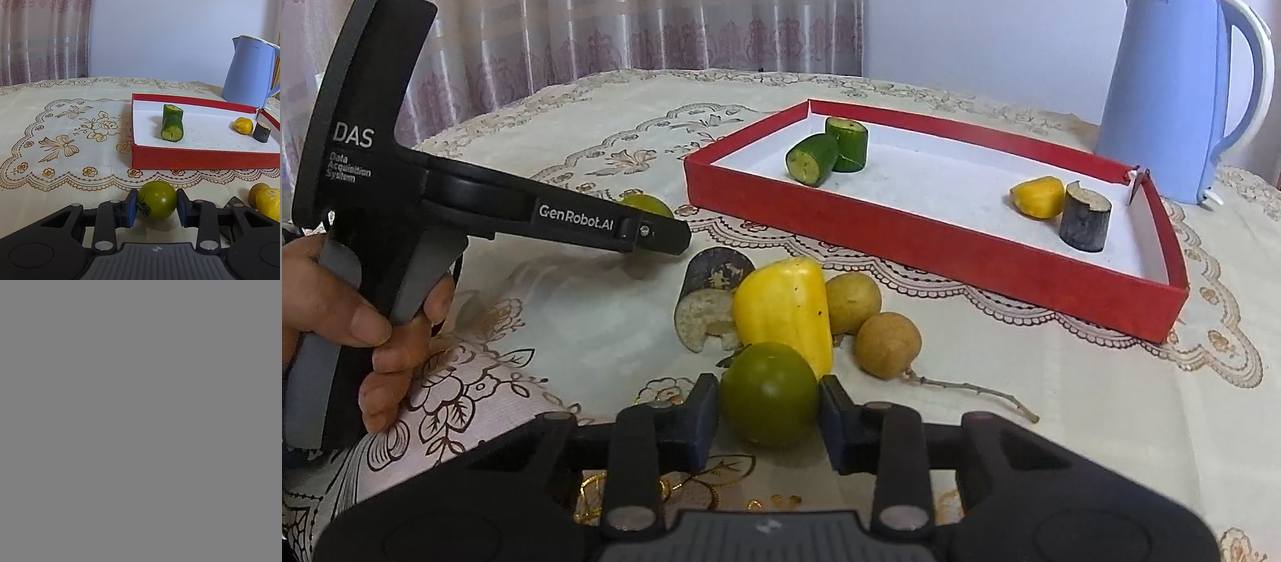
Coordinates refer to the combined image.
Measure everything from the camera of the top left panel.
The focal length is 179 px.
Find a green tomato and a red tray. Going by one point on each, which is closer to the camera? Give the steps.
Green tomato: at (157, 200), depth ≈ 12.6 cm
Red tray: at (206, 158), depth ≈ 21.3 cm
Comparison: 12.6 < 21.3
Closer: green tomato
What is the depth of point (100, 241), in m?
0.062
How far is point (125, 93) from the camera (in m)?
0.440
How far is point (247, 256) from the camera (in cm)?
4.9
